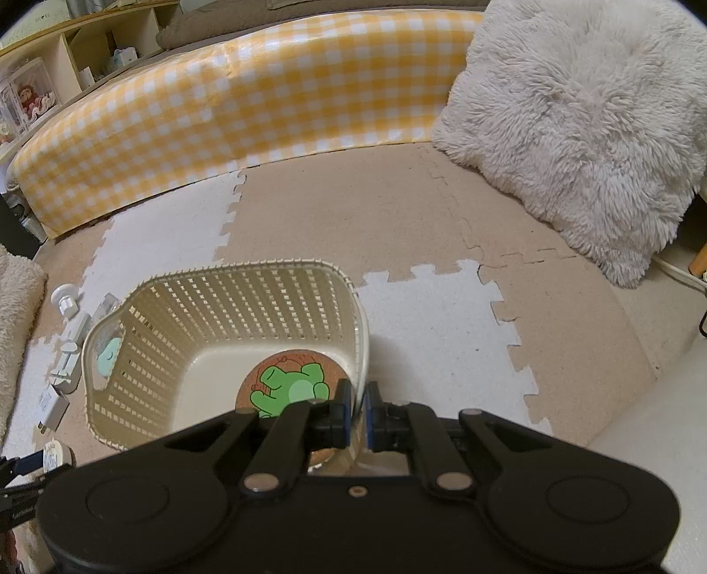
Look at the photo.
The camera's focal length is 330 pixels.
Which of point 85,342 and point 525,87 is at the front, depth-wise? Tell me briefly.
Answer:
Point 85,342 is nearer the lens.
The cream basket near 230,283 or point 212,143, farther from camera? Tell me briefly. Not visible? Then just say absent.
Answer:
That's point 212,143.
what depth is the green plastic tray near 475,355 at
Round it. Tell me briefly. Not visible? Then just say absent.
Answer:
absent
